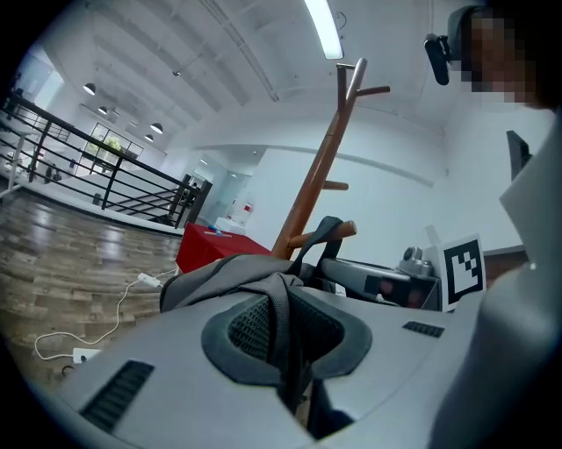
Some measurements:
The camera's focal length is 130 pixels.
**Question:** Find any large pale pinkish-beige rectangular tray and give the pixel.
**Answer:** not in the image

**Question:** how far away is the spot at (286,134) from the grey webbing strap at (277,283)
Report lengths in feet. A rough figure will do. Just the number.
**Answer:** 8

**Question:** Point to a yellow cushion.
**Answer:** not in frame

